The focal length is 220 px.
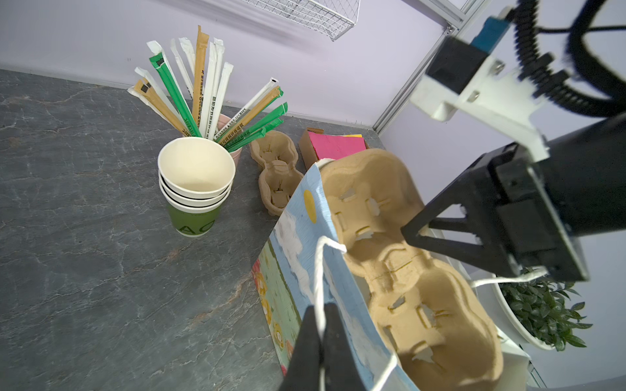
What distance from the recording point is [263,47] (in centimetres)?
53.9

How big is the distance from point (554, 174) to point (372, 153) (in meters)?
0.125

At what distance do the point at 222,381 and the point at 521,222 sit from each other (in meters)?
0.366

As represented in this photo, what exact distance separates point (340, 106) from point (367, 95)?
101 mm

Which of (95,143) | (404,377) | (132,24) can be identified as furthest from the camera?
(132,24)

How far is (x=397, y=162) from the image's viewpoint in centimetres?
21.9

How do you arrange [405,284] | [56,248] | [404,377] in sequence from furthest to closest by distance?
[56,248] → [405,284] → [404,377]

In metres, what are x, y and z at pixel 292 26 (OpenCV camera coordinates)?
(-0.049, -0.378, 0.524)

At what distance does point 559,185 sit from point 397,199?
12.0 cm

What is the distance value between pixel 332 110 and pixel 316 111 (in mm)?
62

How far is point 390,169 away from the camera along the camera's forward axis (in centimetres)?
22.4

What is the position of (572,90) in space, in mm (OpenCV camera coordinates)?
(149, -57, 123)

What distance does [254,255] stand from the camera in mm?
404

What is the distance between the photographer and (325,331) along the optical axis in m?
0.078

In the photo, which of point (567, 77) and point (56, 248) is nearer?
point (567, 77)

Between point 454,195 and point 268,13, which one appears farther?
point 268,13

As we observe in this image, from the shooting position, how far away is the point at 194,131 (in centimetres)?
31.5

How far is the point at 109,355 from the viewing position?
0.883ft

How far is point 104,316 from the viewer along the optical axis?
28.4cm

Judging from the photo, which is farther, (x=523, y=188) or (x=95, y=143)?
(x=95, y=143)

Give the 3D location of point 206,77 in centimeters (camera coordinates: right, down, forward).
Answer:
(-16.8, -17.6, 35.3)

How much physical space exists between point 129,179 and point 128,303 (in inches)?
7.53

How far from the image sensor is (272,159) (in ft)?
1.760
